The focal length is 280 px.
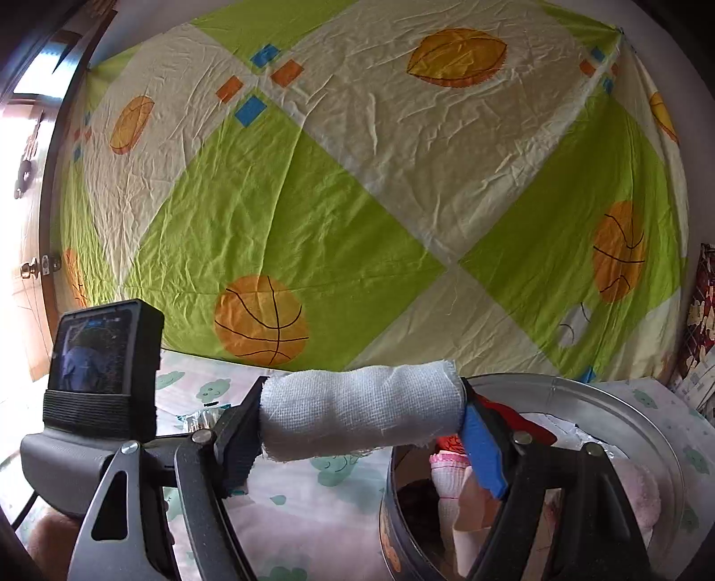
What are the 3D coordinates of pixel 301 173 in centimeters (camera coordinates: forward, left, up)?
(29.1, 7.0, 15.8)

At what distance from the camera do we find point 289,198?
30.0cm

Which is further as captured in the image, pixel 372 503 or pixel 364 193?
pixel 364 193

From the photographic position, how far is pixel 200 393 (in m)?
0.325

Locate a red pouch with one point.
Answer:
(504,414)

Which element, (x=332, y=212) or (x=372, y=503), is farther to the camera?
(x=332, y=212)

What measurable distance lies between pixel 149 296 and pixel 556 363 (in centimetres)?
66.5

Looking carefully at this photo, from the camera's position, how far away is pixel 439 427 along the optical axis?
9.3cm

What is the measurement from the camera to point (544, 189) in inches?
10.58

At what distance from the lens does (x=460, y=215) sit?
0.290 meters

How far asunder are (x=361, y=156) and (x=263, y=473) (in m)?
0.345

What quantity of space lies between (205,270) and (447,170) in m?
0.339

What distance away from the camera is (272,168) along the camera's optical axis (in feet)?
0.957

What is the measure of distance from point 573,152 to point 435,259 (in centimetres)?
26.1

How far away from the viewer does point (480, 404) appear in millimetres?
89

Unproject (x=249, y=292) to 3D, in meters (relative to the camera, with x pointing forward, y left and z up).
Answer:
(0.342, 0.147, 0.020)

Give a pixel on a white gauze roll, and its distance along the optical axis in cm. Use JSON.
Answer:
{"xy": [361, 414], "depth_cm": 9.1}

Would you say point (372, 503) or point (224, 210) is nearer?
point (372, 503)

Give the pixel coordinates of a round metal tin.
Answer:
[625,402]

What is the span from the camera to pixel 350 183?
289mm
